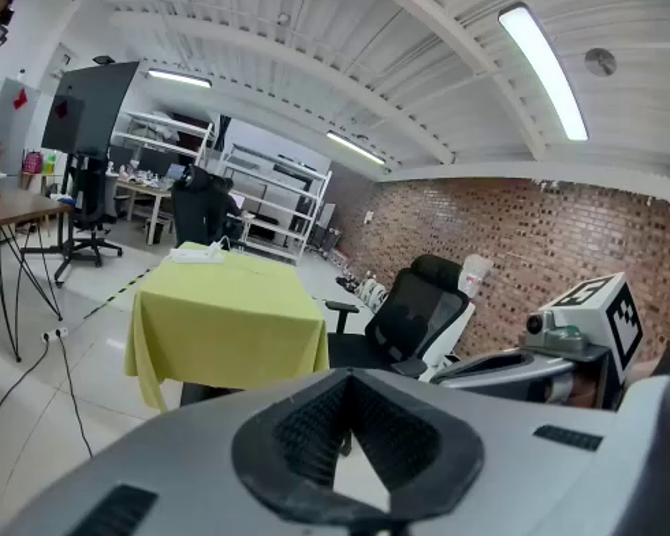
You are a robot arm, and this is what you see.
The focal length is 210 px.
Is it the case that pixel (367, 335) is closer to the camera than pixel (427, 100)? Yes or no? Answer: Yes
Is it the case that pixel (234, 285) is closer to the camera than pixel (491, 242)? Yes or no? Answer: Yes
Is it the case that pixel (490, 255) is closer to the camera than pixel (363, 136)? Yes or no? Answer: Yes
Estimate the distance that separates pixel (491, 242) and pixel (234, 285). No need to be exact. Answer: 2.6 metres
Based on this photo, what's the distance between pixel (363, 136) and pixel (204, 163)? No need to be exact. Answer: 3.0 metres
